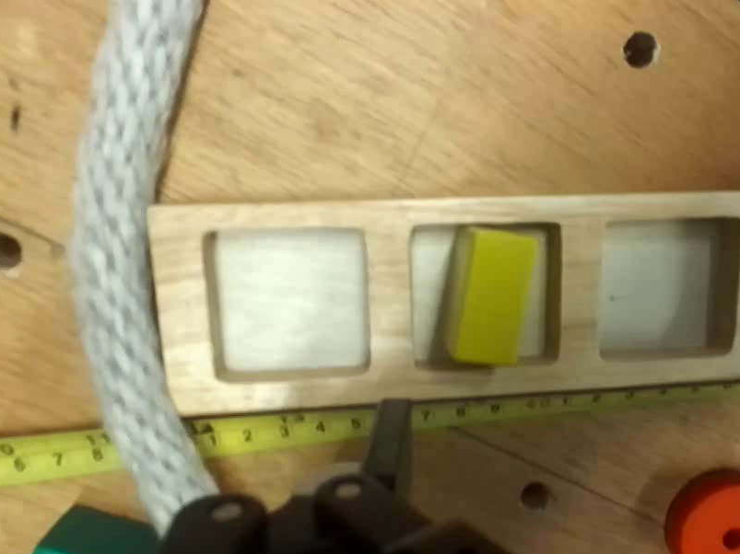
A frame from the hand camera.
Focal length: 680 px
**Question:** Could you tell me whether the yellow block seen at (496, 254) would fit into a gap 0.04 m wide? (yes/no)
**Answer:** yes

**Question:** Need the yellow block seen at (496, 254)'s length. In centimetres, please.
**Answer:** 3.4 cm

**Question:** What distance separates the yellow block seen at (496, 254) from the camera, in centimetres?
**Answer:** 16.5 cm

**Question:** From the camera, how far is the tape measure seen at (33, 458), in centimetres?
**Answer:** 17.6 cm

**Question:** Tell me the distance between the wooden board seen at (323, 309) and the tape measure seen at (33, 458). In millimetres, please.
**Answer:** 86 mm

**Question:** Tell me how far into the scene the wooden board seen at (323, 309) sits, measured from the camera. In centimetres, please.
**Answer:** 17.4 cm

